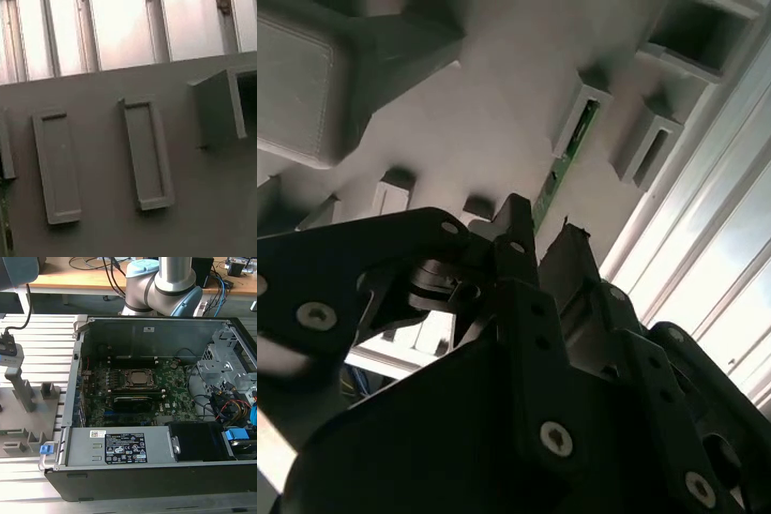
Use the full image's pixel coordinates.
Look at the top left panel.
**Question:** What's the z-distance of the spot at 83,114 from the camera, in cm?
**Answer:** 24.6 centimetres

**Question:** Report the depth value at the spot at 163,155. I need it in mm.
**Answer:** 243 millimetres

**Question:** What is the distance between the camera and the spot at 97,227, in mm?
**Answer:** 241 millimetres

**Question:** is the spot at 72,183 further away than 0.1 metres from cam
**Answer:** Yes

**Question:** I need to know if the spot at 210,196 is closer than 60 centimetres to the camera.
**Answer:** Yes

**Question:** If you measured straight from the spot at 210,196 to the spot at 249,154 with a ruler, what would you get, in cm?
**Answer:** 3.1 centimetres

